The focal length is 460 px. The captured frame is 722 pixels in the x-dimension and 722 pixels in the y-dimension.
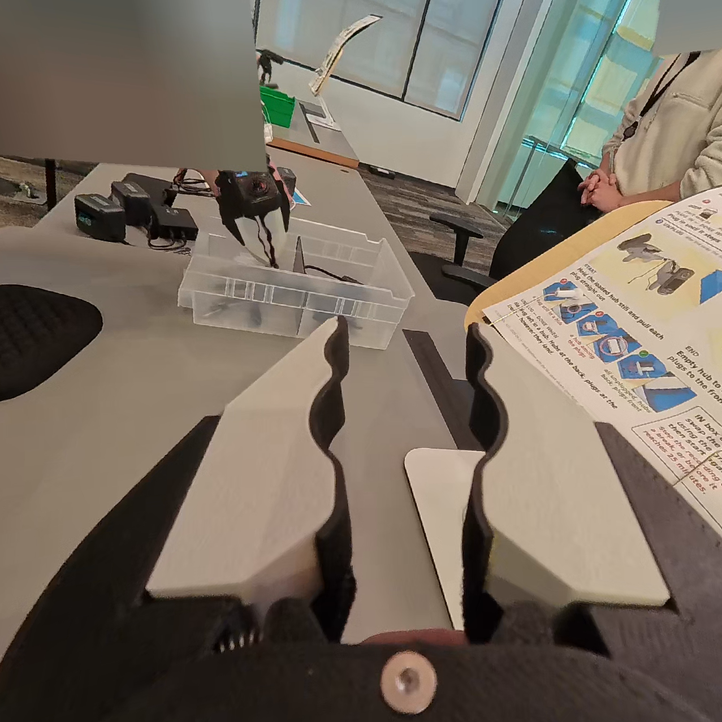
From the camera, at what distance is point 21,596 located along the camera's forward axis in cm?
31.5

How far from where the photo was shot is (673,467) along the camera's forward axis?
0.847 ft

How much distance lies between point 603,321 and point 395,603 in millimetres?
290

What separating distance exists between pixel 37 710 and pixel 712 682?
7.7 cm

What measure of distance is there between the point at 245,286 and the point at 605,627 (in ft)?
1.880

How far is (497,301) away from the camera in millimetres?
447

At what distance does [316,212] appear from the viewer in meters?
1.324

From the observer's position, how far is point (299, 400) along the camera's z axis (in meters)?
0.099

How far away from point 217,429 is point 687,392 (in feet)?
1.073

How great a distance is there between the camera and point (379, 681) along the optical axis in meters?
0.049

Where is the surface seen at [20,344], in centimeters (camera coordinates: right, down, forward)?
(-33.0, -1.5, 48.5)

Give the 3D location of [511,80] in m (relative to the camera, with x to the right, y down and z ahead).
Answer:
(1.586, -2.897, 4.635)

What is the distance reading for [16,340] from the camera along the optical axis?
0.488 meters

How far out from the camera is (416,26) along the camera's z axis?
4579mm

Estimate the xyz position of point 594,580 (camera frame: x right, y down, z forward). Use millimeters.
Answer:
(33, 31, 60)

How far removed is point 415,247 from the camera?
3480 mm
